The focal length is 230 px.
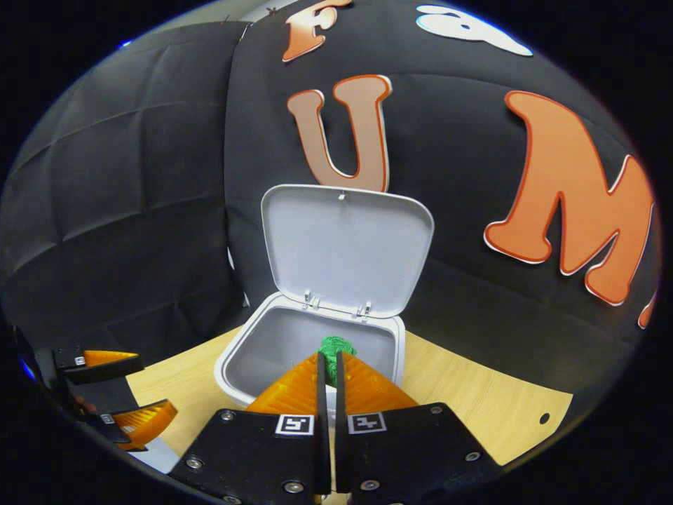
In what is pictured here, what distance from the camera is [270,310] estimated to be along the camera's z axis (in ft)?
1.021

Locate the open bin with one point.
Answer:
(306,343)

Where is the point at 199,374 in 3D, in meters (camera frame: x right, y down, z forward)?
(-0.346, 0.356, 0.421)

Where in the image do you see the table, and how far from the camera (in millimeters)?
[467,399], 382 millimeters

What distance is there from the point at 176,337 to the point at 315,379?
2.984ft

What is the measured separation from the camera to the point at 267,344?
0.307 m

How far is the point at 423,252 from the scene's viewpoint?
0.850 feet

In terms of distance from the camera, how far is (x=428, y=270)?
1.374ft

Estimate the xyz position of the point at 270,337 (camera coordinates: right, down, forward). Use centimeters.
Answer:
(-10.0, 14.9, 31.7)

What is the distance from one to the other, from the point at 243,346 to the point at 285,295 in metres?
0.110

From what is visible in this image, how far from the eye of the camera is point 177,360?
0.443m

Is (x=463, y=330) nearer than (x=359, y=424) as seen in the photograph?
No

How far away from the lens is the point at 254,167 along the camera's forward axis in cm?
57.3

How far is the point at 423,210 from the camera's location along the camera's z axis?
229 millimetres

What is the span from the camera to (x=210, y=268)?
786 mm

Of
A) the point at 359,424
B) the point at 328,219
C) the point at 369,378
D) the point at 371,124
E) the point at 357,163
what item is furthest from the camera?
the point at 357,163

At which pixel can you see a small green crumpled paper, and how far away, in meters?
[334, 349], 0.140 meters

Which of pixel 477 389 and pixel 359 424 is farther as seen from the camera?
pixel 477 389

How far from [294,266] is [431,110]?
350 mm

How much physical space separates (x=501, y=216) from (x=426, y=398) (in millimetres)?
492
